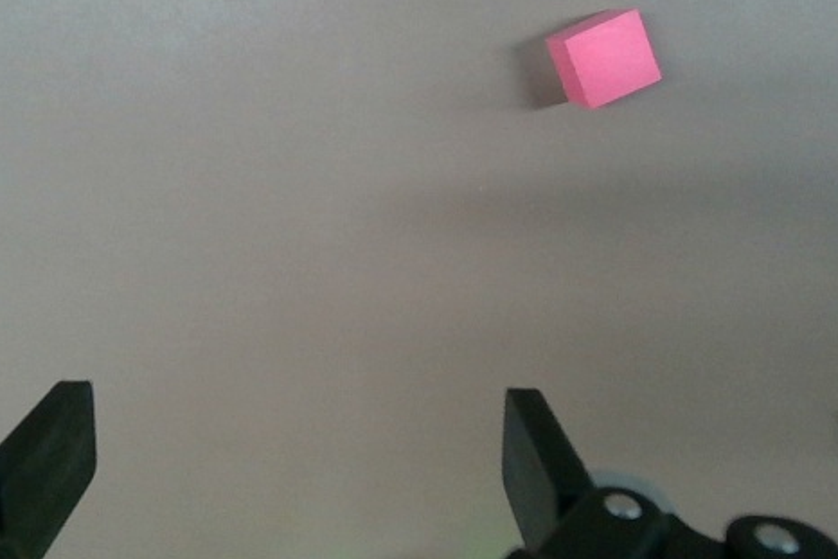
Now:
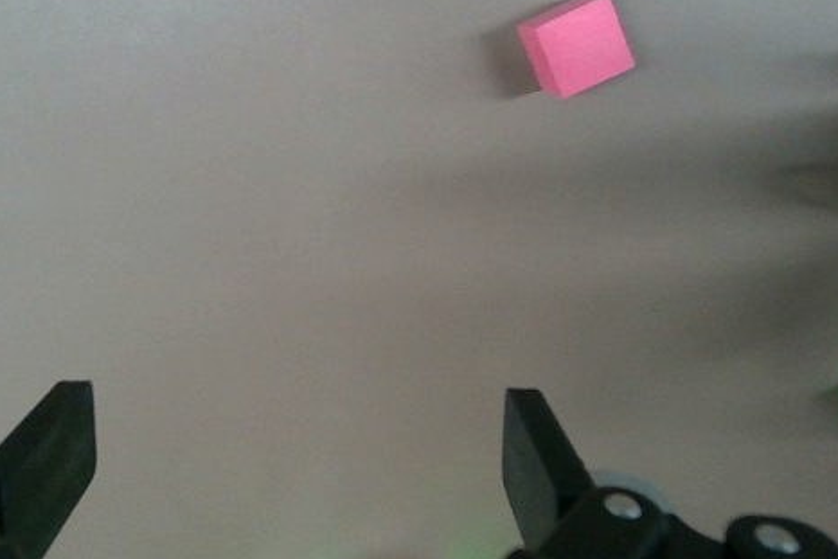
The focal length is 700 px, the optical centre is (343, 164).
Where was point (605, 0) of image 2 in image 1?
[633, 15]
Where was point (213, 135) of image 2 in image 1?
[246, 139]
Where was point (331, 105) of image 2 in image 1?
[362, 112]
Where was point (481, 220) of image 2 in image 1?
[506, 228]
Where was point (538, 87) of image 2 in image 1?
[566, 98]
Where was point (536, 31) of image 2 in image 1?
[565, 43]
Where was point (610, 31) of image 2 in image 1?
[638, 45]
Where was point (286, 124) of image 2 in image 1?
[318, 130]
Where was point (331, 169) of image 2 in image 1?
[360, 175]
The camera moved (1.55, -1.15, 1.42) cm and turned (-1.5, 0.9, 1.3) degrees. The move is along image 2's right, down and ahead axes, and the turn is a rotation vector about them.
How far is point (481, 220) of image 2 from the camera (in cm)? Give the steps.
Match in image 1: (506, 228)
Lens distortion: small
With the camera's turn undone = (506, 228) rotated by (1.5, -0.9, -1.3) degrees = (495, 206)
Disparity in x = 495 − 481 = 14 px
Pixels from centre = 495 − 343 = 152 px
Depth = (focal length × move right − pixels from centre × move ahead) ÷ disparity = (700 × 1.55 − 152 × 1.42) ÷ 14 = (1085 − 215.84) ÷ 14 = 869.16 ÷ 14 = 62.1 cm
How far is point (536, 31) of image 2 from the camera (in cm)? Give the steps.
Match in image 1: (565, 43)
Lens distortion: small
With the camera's turn undone = (565, 43) rotated by (1.5, -0.9, -1.3) degrees = (551, 20)
Disparity in x = 551 − 536 = 15 px
Pixels from centre = 551 − 343 = 208 px
Depth = (focal length × move right − pixels from centre × move ahead) ÷ disparity = (700 × 1.55 − 208 × 1.42) ÷ 15 = (1085 − 295.36) ÷ 15 = 789.64 ÷ 15 = 52.6 cm
